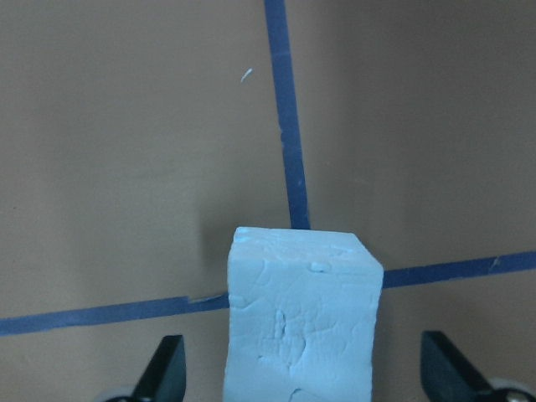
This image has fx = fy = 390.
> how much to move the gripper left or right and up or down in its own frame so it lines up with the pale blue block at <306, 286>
3 millimeters right; 21 millimeters up
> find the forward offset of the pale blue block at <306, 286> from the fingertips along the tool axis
7 millimeters
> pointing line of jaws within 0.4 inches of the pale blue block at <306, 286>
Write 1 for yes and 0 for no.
0
